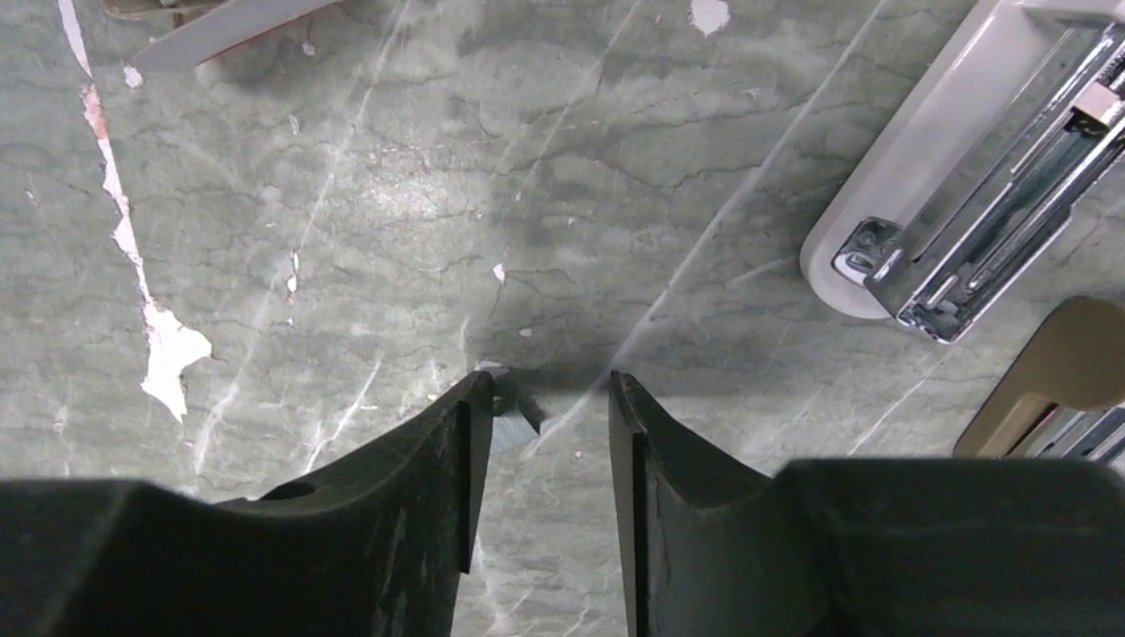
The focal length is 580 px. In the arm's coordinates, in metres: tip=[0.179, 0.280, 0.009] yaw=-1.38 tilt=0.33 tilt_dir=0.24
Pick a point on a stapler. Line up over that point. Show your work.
Stapler: pixel (994, 149)
Where the gripper would land: (551, 379)
Gap right in the image ≈ 0.079 m
Gap up in the image ≈ 0.066 m
Image right, in the arm's axes = (cos(yaw), sin(yaw)) = (cos(-1.38), sin(-1.38)) = (0.190, -0.982)
Image up, in the arm's axes = (-sin(yaw), cos(yaw)) = (0.982, 0.190)
Move = gap right · image right + gap up · image up = 0.079 · (0.190, -0.982) + 0.066 · (0.982, 0.190) = (0.080, -0.065) m
Target = tip + move = (0.179, 0.280) + (0.080, -0.065) = (0.259, 0.215) m
Length of the move = √(0.080² + (-0.065)²) = 0.103 m
Lined up before the move (within 0.02 m)? 0.103 ≥ 0.02, so no
